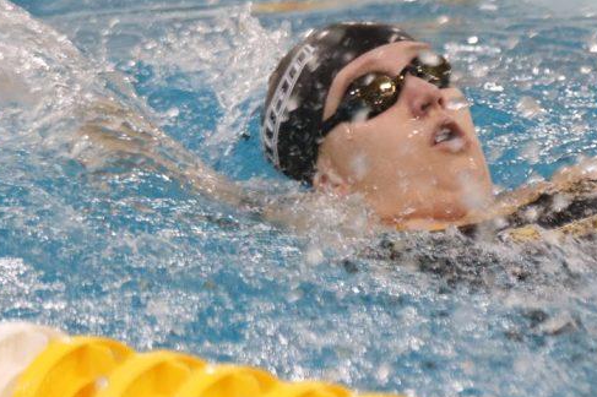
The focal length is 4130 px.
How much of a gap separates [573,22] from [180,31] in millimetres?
931

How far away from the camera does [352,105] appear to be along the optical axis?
716cm

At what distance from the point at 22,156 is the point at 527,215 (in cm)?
134

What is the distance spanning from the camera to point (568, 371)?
5910 mm

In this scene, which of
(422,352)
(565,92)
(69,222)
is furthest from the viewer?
(565,92)

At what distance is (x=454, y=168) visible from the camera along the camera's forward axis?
702cm

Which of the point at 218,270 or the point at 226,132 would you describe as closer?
the point at 218,270

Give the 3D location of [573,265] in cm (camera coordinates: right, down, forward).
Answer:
(44, 11, 655)

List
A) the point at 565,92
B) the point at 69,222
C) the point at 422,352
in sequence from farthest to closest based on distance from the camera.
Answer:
1. the point at 565,92
2. the point at 69,222
3. the point at 422,352

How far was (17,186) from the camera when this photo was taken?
7.58m

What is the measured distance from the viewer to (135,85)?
29.1 feet

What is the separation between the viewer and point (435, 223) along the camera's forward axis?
701cm

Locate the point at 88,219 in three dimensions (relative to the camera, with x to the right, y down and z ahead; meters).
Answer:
(-0.37, 0.04, 7.30)

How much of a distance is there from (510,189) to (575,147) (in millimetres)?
547

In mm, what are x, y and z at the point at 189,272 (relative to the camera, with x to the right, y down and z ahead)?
(-181, 123, 6868)

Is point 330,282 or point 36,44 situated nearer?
point 330,282

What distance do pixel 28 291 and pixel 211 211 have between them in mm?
703

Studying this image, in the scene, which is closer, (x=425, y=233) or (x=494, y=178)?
(x=425, y=233)

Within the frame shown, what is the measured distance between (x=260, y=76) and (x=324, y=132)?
1653 mm

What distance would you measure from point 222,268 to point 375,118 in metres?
0.44

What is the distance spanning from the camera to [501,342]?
20.2ft

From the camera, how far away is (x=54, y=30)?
9402mm

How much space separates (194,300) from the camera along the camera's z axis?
6673 mm
